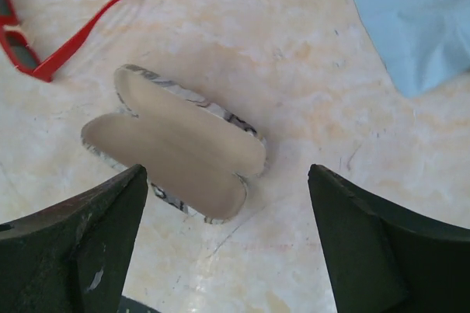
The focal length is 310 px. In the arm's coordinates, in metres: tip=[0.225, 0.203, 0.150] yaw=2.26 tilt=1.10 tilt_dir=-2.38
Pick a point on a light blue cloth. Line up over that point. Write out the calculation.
Light blue cloth: pixel (423, 9)
Where the gripper would land: (253, 184)
Gap right in the image ~ 0.167 m
Gap up in the image ~ 0.165 m
Image right, in the arm's axes = (cos(yaw), sin(yaw)) = (cos(2.26), sin(2.26)) = (-0.636, 0.772)
Image up, in the arm's axes = (-sin(yaw), cos(yaw)) = (-0.772, -0.636)
Move = gap right * image right + gap up * image up = 0.167 * (-0.636, 0.772) + 0.165 * (-0.772, -0.636) = (-0.234, 0.024) m
New position = tip + move = (0.225, 0.203) + (-0.234, 0.024) = (-0.009, 0.227) m
Distance to move = sqrt((-0.234)**2 + 0.024**2) = 0.235 m
Already lined up (within 0.02 m)? 0.235 >= 0.02, so no
